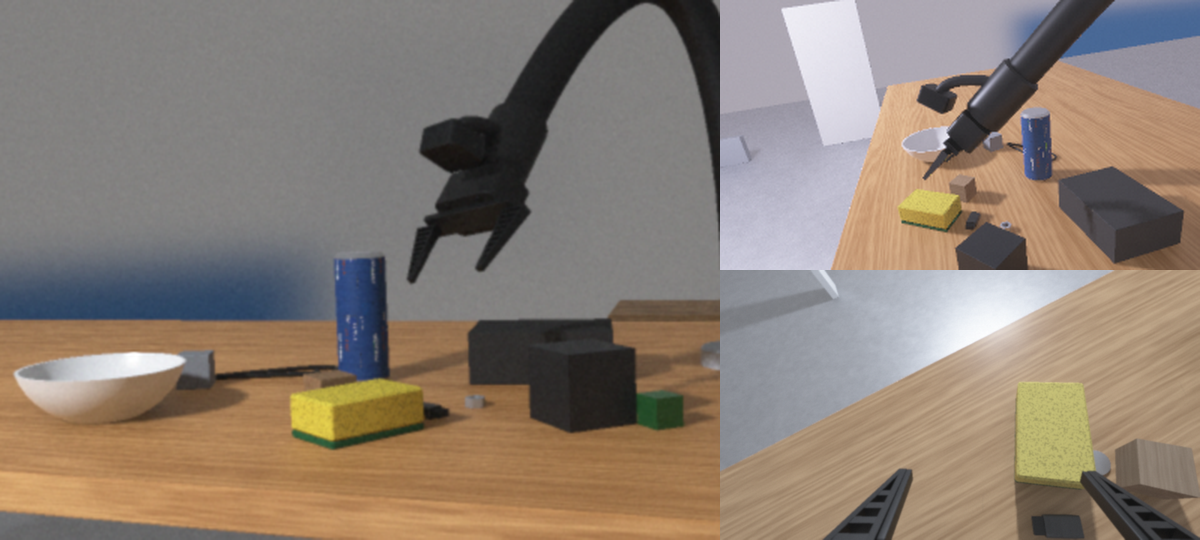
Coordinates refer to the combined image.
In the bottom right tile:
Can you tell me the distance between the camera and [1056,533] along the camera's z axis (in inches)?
6.45

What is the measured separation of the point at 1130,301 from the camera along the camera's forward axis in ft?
0.875

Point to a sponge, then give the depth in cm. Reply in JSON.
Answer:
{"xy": [1052, 435], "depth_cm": 17.4}

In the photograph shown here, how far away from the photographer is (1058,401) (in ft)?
0.613

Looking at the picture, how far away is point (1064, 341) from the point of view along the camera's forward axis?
256 mm

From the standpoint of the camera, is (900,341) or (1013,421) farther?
(900,341)

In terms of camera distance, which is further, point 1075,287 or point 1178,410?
point 1075,287

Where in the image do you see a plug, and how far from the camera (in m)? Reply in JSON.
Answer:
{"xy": [1058, 526], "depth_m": 0.166}

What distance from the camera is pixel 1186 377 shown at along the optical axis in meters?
0.212

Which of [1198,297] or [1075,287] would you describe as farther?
[1075,287]

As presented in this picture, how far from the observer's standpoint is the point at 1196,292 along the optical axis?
256 millimetres

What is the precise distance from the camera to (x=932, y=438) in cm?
22.8

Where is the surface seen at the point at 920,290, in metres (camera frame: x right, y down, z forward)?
(-0.272, -0.789, 1.428)

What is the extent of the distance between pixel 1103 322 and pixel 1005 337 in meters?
0.121

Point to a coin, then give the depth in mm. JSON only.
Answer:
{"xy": [1102, 462], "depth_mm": 188}

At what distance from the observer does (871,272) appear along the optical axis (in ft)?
5.372

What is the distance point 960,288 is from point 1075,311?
1274mm

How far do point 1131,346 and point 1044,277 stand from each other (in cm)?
130.0

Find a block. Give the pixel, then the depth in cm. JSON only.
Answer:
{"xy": [1157, 469], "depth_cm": 15.1}

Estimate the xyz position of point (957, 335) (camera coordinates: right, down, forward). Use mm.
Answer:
(-15, -396, 1183)

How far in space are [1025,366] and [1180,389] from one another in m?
0.151
